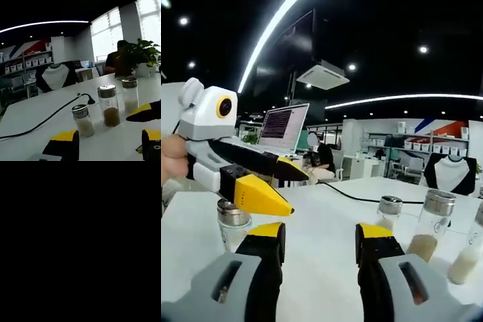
Of the potted plant located at (141, 56) and the white table located at (36, 153), the one farther from the camera is the potted plant.
Measured from the camera, the closer of the point at (86, 69) and the brown-filled seasoning bottle located at (109, 106) is the brown-filled seasoning bottle located at (109, 106).
From the lens, the point at (115, 68) is about 1.071 metres away.
In camera coordinates, the point at (108, 48) has a depth of 3.597 metres.
The range from the camera to the point at (129, 34) is 2.600 metres.
From the viewpoint of this photo, the point at (42, 22) is 3.153 metres away.
